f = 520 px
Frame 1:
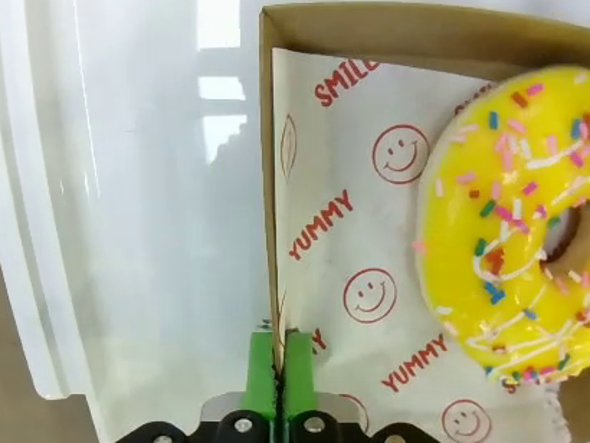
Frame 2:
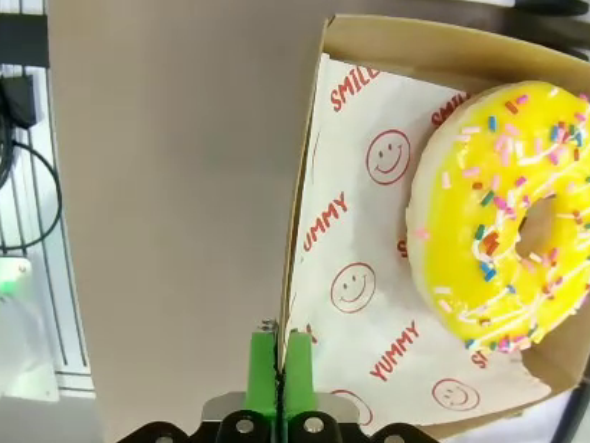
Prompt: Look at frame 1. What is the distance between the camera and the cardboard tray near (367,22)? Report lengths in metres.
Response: 0.127

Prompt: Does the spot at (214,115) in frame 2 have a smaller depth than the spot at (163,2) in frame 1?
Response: no

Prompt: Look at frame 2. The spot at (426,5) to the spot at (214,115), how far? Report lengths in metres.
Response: 0.198

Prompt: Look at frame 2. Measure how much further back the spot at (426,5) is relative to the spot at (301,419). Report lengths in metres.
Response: 0.286

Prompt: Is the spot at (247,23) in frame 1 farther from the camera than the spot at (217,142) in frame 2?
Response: no

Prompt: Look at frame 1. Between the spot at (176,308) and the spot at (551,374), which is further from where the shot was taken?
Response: spot at (176,308)

